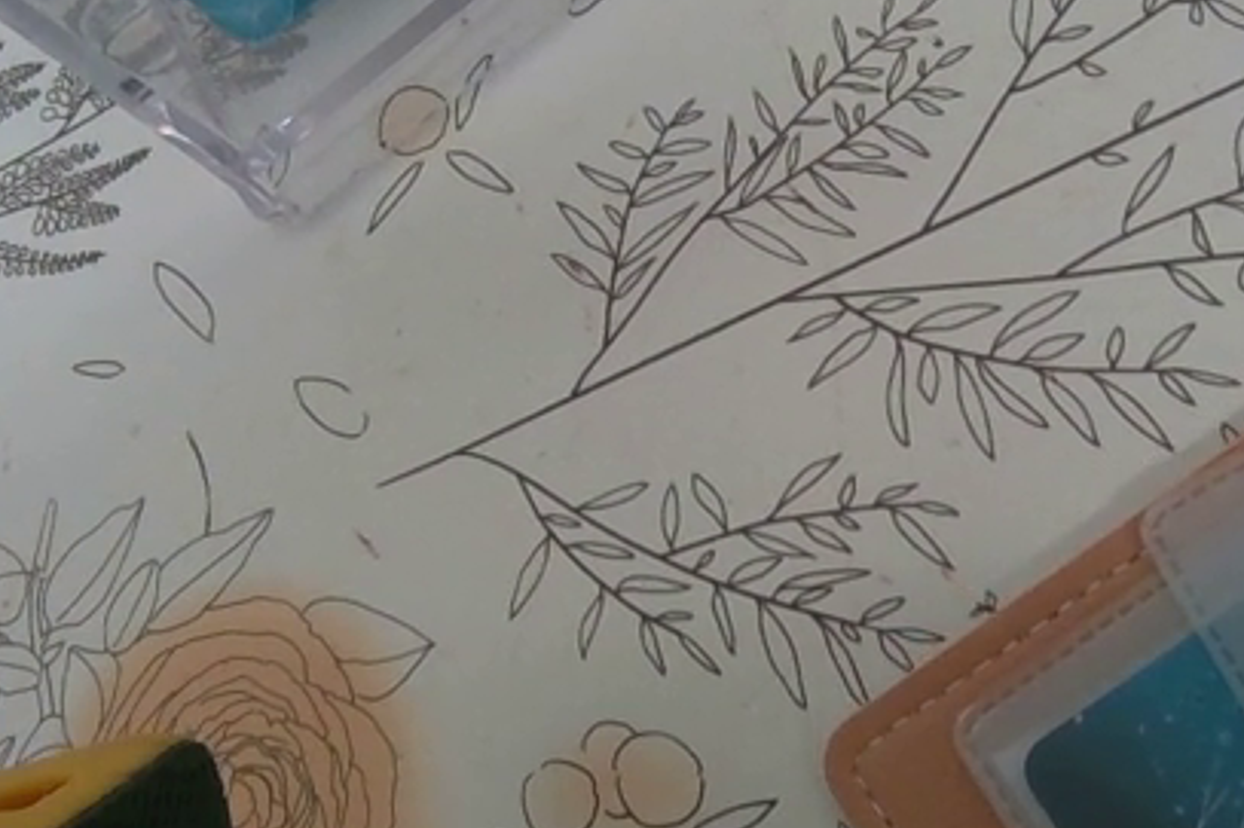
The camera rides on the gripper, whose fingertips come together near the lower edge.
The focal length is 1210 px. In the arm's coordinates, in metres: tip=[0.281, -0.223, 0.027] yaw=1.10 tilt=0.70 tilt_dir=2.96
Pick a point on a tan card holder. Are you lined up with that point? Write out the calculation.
Tan card holder: pixel (949, 792)
Spot straight below the gripper: (851, 760)
Gap right in the picture ≈ 0.009 m
Gap up in the picture ≈ -0.003 m
Picture right, in the arm's axes = (cos(yaw), sin(yaw)) = (cos(1.10), sin(1.10)) = (0.454, 0.891)
Picture up, in the arm's axes = (-sin(yaw), cos(yaw)) = (-0.891, 0.454)
Move = gap right × picture right + gap up × picture up = 0.009 × (0.454, 0.891) + (-0.003) × (-0.891, 0.454) = (0.007, 0.007) m
Goal = tip + move = (0.281, -0.223) + (0.007, 0.007) = (0.288, -0.216) m
Distance to move = √(0.007² + 0.007²) = 0.010 m
Lined up (within 0.02 m)? 0.010 < 0.02, so yes
